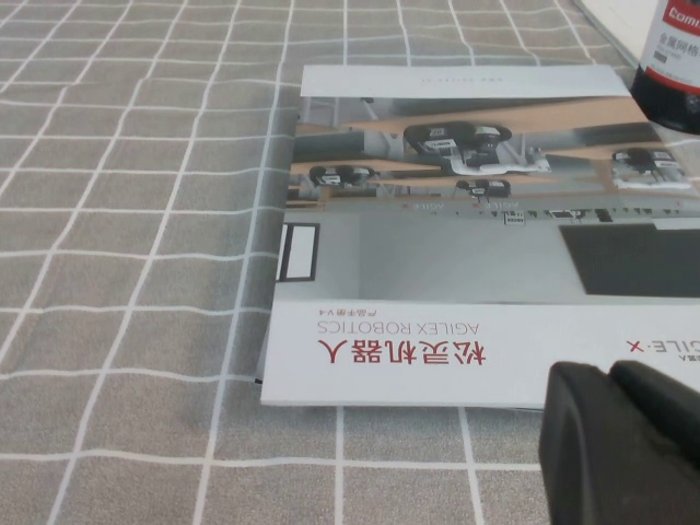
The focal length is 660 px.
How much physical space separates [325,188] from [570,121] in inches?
6.11

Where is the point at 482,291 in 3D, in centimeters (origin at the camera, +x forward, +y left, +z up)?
(28.2, -5.5, -1.0)

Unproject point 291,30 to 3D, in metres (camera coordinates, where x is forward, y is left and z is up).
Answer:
(0.556, 0.051, 0.199)

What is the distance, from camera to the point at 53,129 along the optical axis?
1.440ft

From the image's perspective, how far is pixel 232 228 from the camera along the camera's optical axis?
1.165ft

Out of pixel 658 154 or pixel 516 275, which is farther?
pixel 658 154

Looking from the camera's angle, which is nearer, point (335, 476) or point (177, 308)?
point (335, 476)

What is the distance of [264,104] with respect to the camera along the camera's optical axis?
459 mm

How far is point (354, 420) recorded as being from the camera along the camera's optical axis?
0.258m

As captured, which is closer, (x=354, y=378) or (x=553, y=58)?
(x=354, y=378)

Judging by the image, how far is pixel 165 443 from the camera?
25.4 cm

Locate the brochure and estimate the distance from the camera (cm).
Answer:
(459, 229), 31.6 cm

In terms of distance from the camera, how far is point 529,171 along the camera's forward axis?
0.353 meters

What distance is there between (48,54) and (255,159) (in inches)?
9.44

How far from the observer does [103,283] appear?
0.325 meters

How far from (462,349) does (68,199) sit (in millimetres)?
246

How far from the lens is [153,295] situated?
31.7 cm

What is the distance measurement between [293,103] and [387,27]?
14.2cm
